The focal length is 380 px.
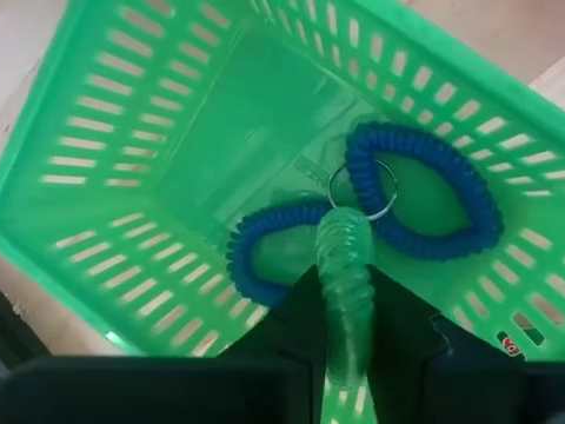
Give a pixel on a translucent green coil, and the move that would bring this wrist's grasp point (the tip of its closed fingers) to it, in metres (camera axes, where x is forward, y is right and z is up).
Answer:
(345, 283), offset (-0.021, -0.002, 0.004)

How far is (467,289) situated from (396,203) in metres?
0.040

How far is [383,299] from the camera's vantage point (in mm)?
80

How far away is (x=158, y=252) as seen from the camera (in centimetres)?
14.7

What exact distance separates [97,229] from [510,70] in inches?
6.06

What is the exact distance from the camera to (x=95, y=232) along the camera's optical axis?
138 mm

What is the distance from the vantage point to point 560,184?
0.094m

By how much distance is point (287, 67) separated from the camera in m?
0.142

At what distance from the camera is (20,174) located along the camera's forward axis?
0.115m

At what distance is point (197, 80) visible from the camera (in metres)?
0.145

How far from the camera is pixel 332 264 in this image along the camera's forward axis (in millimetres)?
93

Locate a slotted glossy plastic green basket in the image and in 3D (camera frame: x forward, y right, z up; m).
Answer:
[160,140], at (0.150, -0.047, 0.027)

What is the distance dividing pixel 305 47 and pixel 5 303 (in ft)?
0.610

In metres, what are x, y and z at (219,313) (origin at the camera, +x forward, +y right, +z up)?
(0.137, -0.022, -0.036)

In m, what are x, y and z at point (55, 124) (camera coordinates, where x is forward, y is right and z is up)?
(0.113, -0.065, 0.025)

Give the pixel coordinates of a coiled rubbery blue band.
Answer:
(419,187)

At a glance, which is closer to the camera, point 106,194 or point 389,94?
point 389,94

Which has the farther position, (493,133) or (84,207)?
(84,207)

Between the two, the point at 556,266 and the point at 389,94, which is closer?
the point at 556,266

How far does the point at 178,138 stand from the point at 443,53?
0.106m
